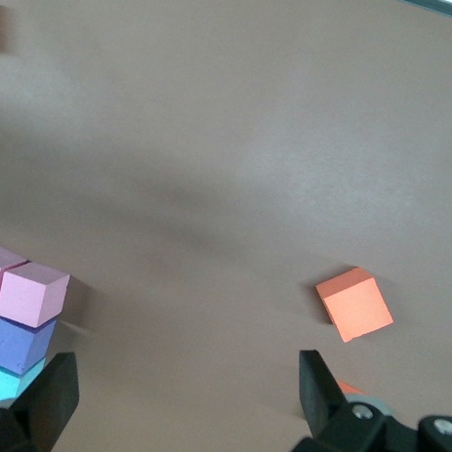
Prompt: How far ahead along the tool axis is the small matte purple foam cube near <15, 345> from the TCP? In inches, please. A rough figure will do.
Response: 12

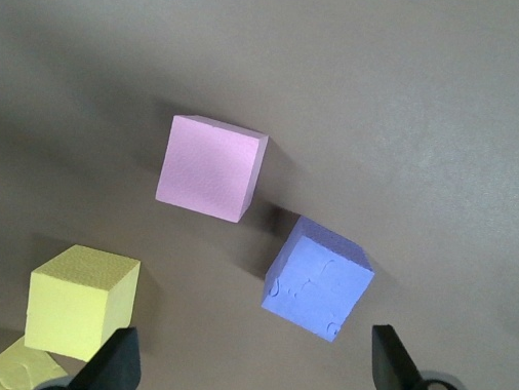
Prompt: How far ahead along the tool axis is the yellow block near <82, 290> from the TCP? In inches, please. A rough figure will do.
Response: 5

